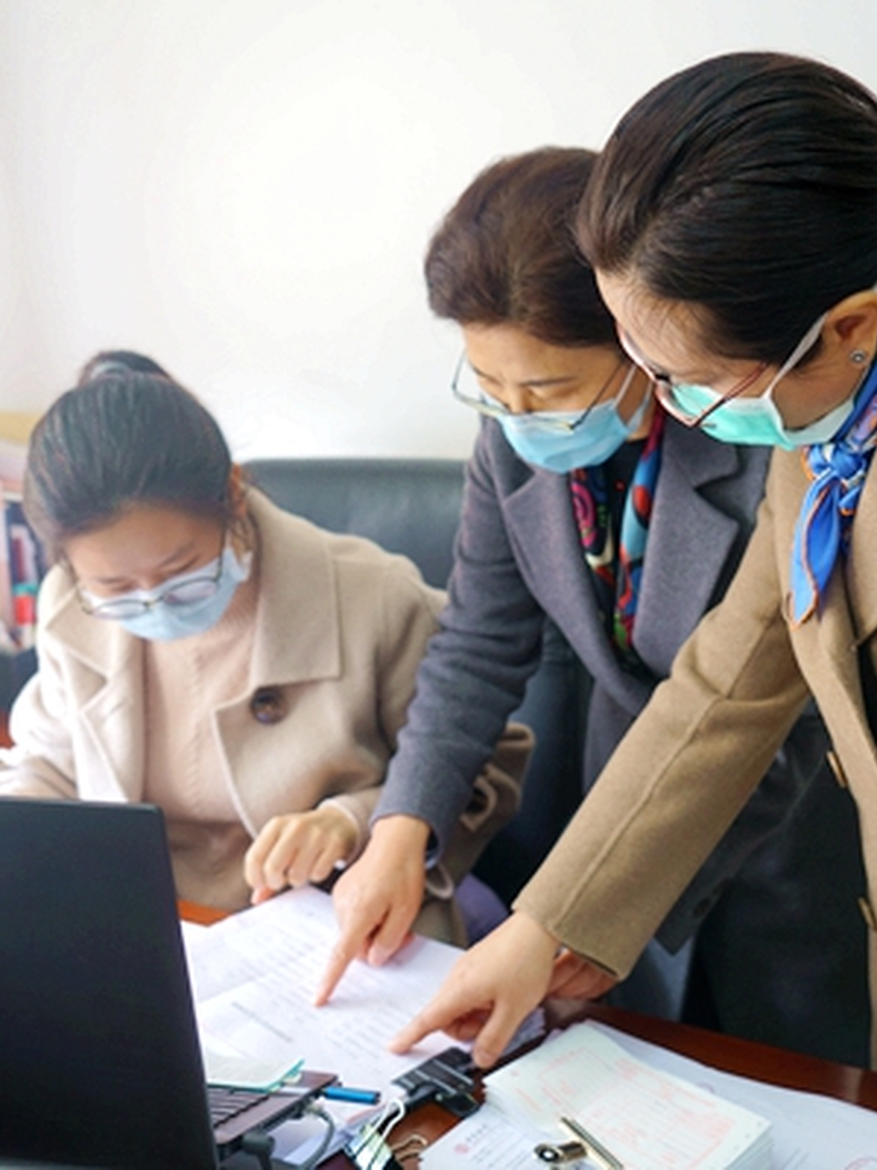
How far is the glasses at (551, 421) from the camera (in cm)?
127.8
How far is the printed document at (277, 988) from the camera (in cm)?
125.5
